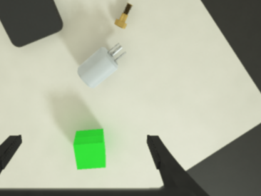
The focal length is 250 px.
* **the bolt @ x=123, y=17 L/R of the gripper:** Right.
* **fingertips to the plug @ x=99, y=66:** 0.158 meters.
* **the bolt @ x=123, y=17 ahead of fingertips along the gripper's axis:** 0.180 meters.
